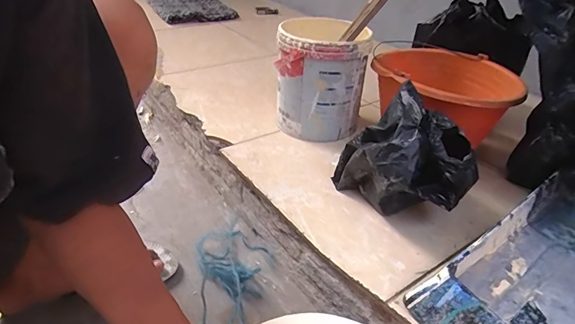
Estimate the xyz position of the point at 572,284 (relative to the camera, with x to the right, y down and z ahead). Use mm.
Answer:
(329, 142, 429)

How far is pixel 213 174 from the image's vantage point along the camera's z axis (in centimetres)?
77.7

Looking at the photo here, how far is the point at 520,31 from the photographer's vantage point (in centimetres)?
72.4

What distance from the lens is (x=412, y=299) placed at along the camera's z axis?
1.332 ft

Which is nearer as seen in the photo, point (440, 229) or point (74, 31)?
point (74, 31)

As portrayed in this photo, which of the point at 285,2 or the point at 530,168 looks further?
the point at 285,2

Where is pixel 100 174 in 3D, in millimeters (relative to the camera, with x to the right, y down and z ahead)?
(-164, 11, 324)

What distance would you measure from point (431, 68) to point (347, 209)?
37.6cm

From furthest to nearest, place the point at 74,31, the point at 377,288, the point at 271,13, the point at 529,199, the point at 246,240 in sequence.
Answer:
the point at 271,13, the point at 246,240, the point at 529,199, the point at 377,288, the point at 74,31

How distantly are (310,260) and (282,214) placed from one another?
0.256 feet

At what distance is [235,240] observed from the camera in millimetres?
666

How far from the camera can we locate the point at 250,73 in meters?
1.024

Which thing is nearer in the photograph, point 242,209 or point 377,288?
point 377,288

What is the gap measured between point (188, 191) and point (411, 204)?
45.9 centimetres

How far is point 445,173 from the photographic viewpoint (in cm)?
47.8

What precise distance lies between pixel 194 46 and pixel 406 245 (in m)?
0.920

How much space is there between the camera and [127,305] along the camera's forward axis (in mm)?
301

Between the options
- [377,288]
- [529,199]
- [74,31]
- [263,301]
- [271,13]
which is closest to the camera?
[74,31]

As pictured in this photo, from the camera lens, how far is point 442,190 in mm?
502

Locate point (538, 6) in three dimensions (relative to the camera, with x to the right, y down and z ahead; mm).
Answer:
(340, -211, 503)

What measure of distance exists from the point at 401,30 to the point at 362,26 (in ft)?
2.700

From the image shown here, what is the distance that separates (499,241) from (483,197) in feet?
0.549

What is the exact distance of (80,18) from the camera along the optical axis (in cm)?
26.5
